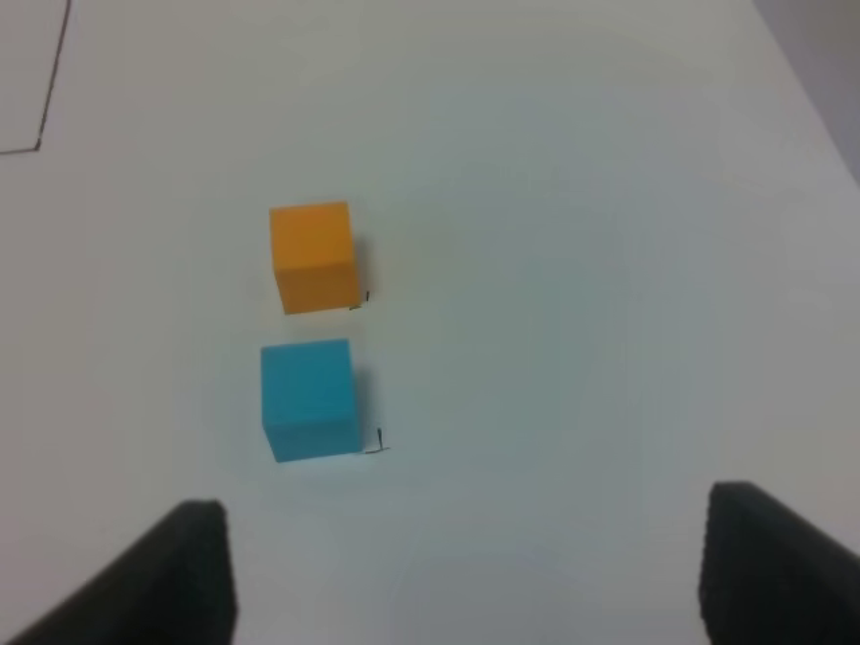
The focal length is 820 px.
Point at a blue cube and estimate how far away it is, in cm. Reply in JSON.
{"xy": [309, 389], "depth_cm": 36.3}
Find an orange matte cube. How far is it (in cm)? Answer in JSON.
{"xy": [312, 235], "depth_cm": 41.1}
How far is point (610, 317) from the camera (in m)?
0.432
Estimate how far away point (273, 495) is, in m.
0.376
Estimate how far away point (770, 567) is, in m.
0.100
